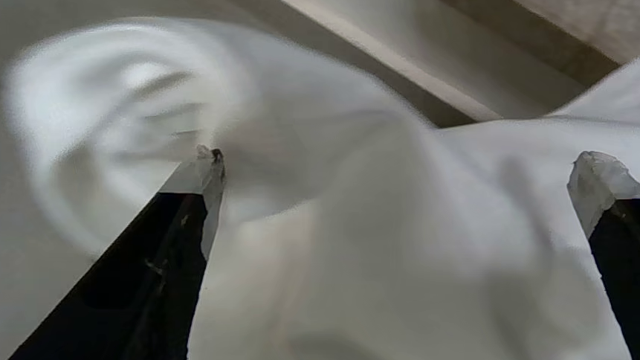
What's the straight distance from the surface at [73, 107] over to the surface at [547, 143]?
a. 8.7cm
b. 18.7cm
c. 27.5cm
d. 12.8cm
d
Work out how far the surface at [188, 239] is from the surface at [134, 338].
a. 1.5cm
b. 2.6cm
b
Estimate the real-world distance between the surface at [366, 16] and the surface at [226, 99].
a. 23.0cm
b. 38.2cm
b
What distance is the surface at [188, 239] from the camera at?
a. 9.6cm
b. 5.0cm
a
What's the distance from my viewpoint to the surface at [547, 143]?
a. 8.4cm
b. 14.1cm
b
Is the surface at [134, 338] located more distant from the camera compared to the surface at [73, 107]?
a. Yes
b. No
b
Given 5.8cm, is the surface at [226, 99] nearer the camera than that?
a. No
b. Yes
a
